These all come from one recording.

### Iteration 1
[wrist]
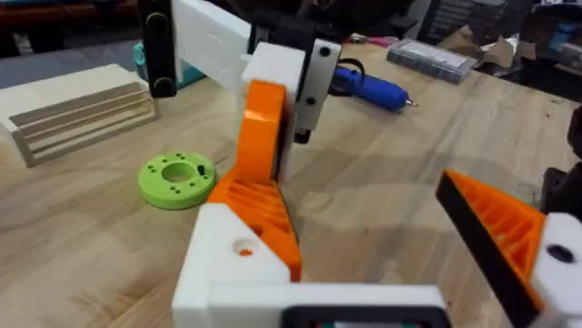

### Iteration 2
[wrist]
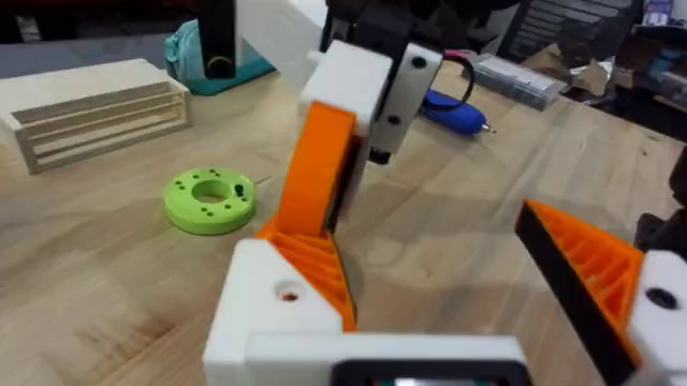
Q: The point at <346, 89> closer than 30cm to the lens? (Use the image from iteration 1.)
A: No
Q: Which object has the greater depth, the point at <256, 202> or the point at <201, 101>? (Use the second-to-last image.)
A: The point at <201, 101>
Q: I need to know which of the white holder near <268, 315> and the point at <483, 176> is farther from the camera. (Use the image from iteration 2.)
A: The point at <483, 176>
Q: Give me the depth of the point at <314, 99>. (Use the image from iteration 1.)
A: 25.1cm
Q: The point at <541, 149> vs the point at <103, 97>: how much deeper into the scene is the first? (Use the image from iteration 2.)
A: 20.3cm
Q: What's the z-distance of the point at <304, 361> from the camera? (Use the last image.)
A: 11.2cm
